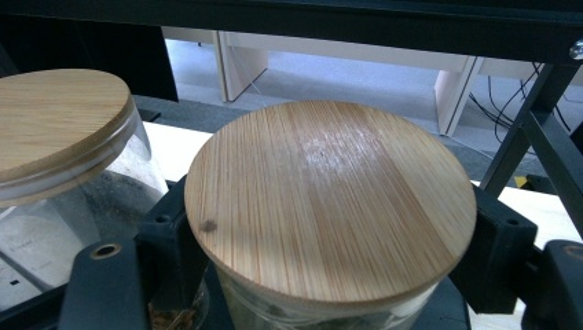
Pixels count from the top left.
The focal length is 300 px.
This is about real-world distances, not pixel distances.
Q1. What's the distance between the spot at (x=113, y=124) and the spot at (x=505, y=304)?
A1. 12.1 cm

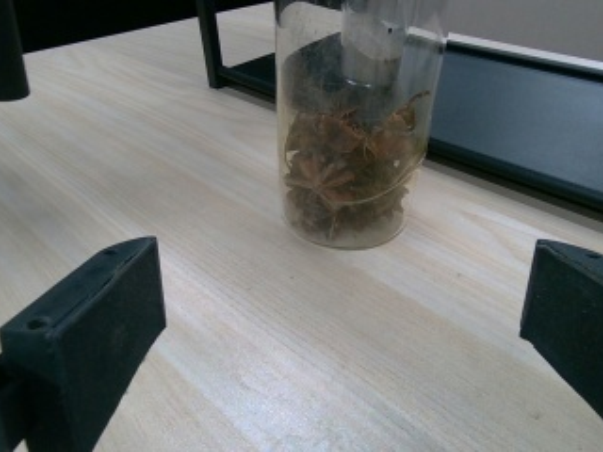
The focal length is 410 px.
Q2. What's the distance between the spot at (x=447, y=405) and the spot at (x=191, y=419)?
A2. 8.2 cm

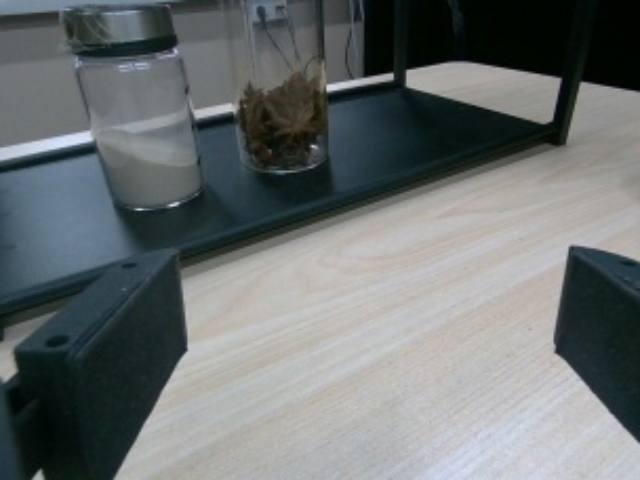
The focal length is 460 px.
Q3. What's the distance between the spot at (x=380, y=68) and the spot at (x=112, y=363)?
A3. 154.2 cm

